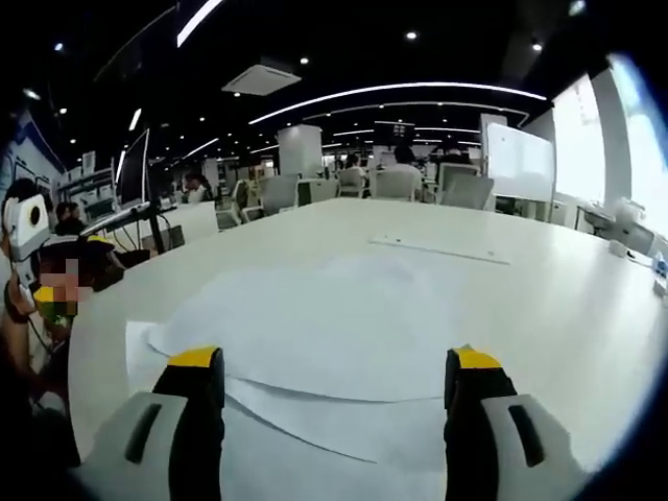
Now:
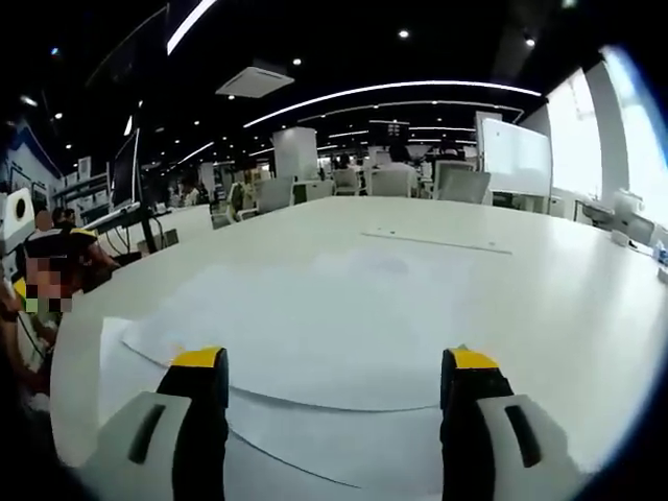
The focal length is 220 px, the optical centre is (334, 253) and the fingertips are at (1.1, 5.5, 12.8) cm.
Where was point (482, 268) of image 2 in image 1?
[483, 275]
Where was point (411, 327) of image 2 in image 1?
[415, 330]
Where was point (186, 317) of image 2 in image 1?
[197, 318]
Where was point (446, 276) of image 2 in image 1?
[447, 283]
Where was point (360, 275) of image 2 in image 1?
[367, 281]
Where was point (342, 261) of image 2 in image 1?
[348, 266]
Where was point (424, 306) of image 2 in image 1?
[426, 311]
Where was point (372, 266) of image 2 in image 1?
[378, 273]
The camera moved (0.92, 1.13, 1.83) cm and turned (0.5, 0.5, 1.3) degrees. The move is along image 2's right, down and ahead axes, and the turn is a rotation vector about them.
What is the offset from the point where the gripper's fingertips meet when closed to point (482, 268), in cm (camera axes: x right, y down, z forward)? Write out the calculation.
In image 1: (483, 275)
Lens distortion: too large to triangulate
Estimated depth ≈ 24.9 cm
Right of the camera ≈ 20.1 cm
Down from the camera ≈ 2.0 cm
From the fingertips = (right, down, depth) − fingertips = (20.1, 2.0, 24.9) − (1.1, 5.5, 12.8) = (19.0, -3.5, 12.1) cm
Between the fingers? no
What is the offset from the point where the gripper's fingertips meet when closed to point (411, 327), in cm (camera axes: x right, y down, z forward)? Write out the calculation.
In image 1: (415, 330)
Lens distortion: small
Corrected for the turn = (415, 330) rotated by (-0.5, -0.5, -1.3) degrees = (415, 330)
Parallax in x = 415 − 411 = 4 px, too small to triangulate
Estimated depth ≈ 16.8 cm
Right of the camera ≈ 6.4 cm
Down from the camera ≈ 6.1 cm
From the fingertips = (right, down, depth) − fingertips = (6.4, 6.1, 16.8) − (1.1, 5.5, 12.8) = (5.3, 0.6, 4.0) cm
Between the fingers? no
